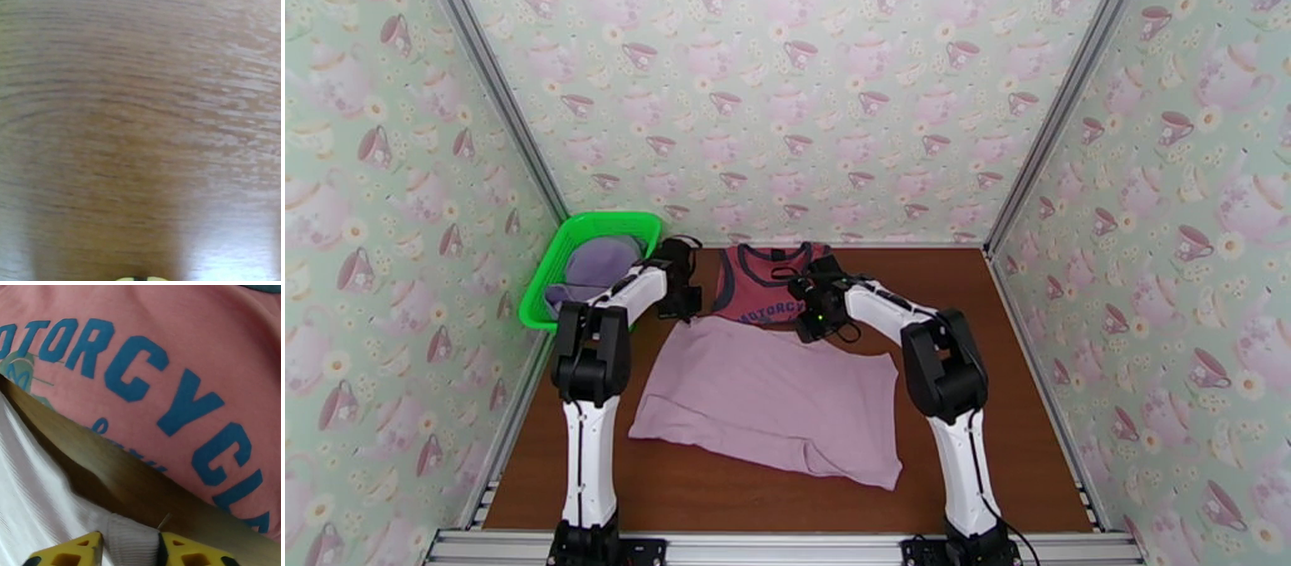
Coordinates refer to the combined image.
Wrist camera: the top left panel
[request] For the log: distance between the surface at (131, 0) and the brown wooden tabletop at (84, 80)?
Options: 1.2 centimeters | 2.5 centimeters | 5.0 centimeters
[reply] 2.5 centimeters
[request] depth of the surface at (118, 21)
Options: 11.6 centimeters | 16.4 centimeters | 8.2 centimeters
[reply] 8.2 centimeters
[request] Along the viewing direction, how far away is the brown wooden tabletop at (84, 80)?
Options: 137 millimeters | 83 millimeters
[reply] 83 millimeters
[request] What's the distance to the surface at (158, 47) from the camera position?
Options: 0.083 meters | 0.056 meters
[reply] 0.083 meters
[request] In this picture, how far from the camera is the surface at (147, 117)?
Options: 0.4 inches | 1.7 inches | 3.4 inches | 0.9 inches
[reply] 3.4 inches
